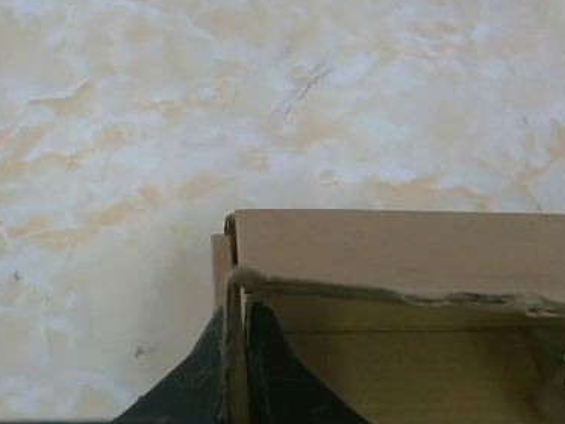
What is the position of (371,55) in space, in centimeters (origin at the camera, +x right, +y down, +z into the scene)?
(4.0, -7.1, 27.6)

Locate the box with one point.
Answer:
(477, 261)

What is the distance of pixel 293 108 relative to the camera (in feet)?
0.85

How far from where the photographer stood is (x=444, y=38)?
0.938 feet

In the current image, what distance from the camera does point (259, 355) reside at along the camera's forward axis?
0.11m

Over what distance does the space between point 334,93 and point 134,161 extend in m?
0.09

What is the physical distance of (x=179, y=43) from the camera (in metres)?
0.27

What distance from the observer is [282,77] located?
264 millimetres

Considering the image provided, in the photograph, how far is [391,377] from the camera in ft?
0.68

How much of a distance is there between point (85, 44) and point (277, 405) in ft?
0.72

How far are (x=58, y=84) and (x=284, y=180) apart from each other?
10.5cm

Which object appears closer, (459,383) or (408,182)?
(459,383)

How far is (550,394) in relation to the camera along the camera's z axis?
212 millimetres

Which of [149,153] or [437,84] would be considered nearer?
[149,153]

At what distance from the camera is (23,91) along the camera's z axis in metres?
0.24

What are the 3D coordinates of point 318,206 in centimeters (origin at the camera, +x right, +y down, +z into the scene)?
(1.4, -0.2, 24.1)

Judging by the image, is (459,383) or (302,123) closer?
(459,383)

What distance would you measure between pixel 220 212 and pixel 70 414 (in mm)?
92
